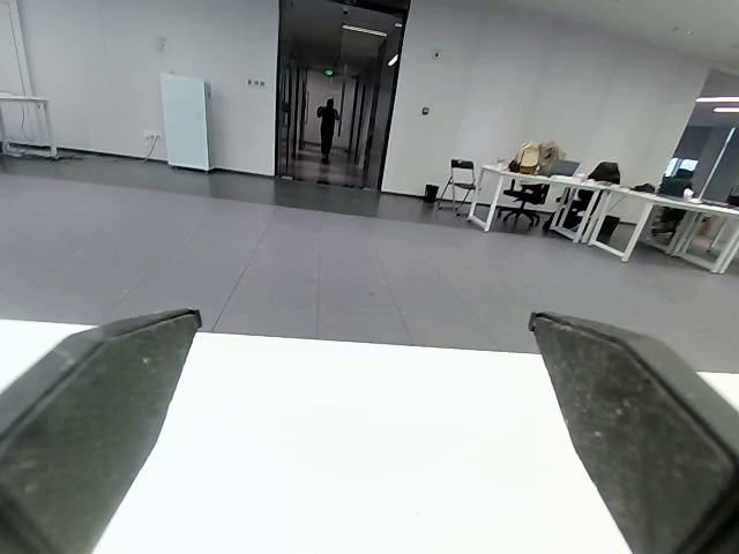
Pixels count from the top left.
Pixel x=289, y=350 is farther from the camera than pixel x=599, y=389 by 329 millimeters.
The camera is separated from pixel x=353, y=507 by 247 millimeters.
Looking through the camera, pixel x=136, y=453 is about 73 millimeters away.
